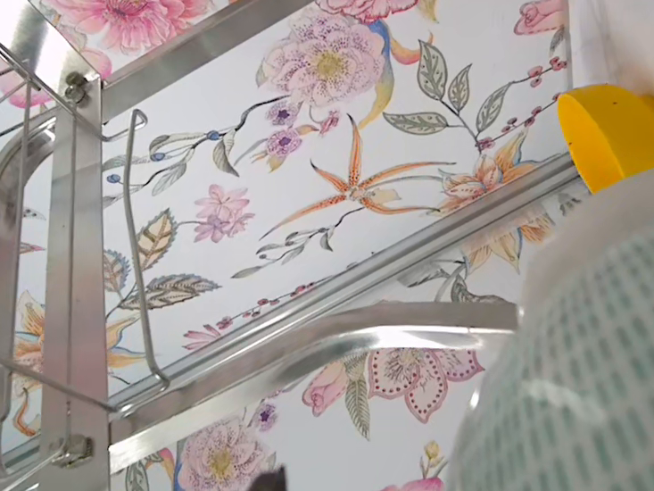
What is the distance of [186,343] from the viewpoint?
2.929ft

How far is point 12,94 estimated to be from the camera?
19.97 inches

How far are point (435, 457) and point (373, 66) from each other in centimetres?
45.6

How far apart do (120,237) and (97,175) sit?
0.397 metres

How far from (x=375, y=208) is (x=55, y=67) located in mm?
487

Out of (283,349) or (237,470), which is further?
(237,470)

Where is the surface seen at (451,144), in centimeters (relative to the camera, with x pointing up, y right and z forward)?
(11.8, 15.3, 71.3)

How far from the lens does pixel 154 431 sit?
23.9 centimetres

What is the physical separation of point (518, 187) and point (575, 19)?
328mm

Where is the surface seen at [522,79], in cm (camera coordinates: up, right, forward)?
(18.0, 22.6, 65.3)

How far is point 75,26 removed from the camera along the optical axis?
0.473 meters

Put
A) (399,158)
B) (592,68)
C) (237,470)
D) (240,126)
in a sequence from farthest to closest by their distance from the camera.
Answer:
(237,470)
(399,158)
(240,126)
(592,68)

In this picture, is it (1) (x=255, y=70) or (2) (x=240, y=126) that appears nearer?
(1) (x=255, y=70)

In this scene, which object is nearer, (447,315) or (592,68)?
(447,315)

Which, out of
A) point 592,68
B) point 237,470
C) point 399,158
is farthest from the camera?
point 237,470

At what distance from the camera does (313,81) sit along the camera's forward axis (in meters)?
0.581

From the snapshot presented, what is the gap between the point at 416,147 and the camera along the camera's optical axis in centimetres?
70.3

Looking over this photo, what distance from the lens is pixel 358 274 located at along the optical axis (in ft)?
2.849

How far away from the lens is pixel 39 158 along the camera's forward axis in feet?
1.208

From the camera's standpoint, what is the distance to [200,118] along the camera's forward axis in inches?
22.92

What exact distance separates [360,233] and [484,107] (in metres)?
0.233

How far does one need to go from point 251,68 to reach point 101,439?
1.261ft

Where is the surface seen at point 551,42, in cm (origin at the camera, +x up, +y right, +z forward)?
(21.1, 24.9, 61.9)
